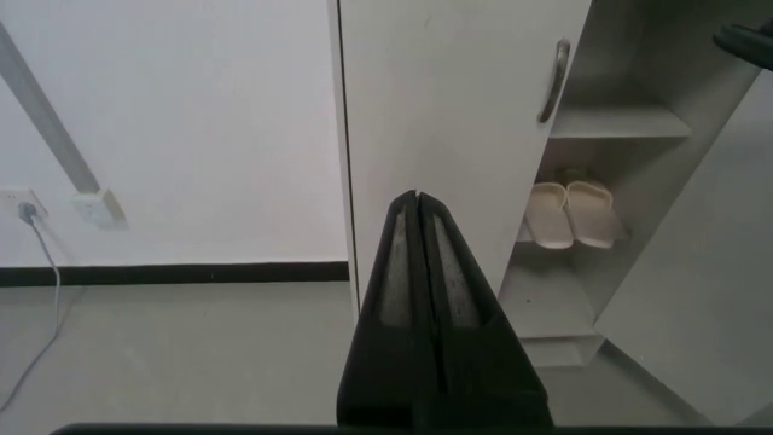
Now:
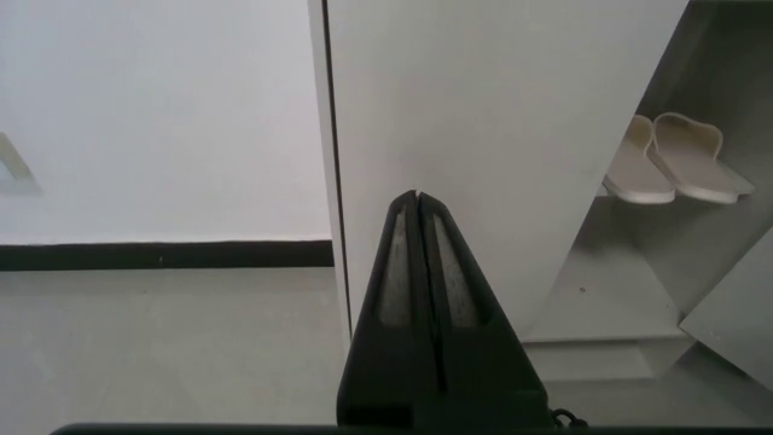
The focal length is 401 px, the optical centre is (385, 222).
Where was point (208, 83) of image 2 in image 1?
[259, 157]
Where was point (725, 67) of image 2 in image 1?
[617, 150]
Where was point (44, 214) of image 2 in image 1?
[129, 244]
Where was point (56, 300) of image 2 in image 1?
[136, 308]
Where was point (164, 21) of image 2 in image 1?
[233, 119]
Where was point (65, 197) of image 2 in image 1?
[147, 232]
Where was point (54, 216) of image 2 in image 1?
[136, 245]
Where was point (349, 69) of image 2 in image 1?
[365, 192]
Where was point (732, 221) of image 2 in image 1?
[620, 256]
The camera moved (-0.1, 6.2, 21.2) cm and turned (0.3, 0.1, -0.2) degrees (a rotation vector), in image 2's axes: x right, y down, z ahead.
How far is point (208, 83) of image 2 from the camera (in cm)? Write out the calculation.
Same point in image 1: (259, 157)
Lens distortion: small
Without the rotation = (259, 157) rotated by (-0.3, -0.1, 0.2) degrees = (259, 159)
Shift in y = 159 - 83 = 76 px
Pixels from centre = 159 - 222 = -63 px
Depth = (focal length * move down - pixels from centre * move ahead) / shift = (401 * 6.2 - (-63) * 21.2) / 76 = (2486.2 - (-1335.6)) / 76 = 3821.8 / 76 = 50.3 cm
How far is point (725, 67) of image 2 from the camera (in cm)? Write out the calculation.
Same point in image 1: (617, 150)
Lens distortion: small
Without the rotation = (617, 150) rotated by (-0.3, -0.1, 0.2) degrees = (616, 153)
Shift in x = 616 - 725 = -109 px
Pixels from centre = 616 - 385 = 231 px
Depth = (focal length * move right - pixels from centre * move ahead) / shift = (401 * (-0.1) - 231 * 21.2) / (-109) = (-40.1 - 4897.2) / (-109) = -4937.3 / (-109) = 45.3 cm
